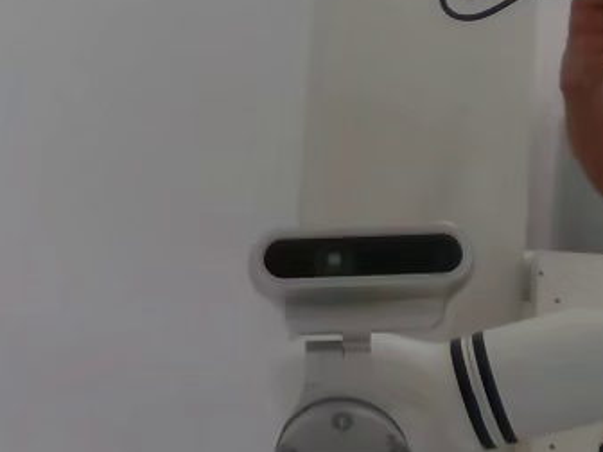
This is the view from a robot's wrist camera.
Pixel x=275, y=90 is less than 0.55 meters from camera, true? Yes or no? No
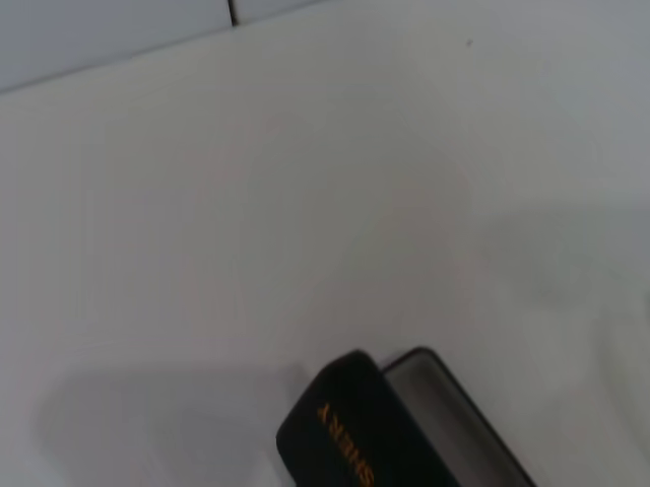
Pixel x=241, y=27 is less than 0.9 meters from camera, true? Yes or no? Yes
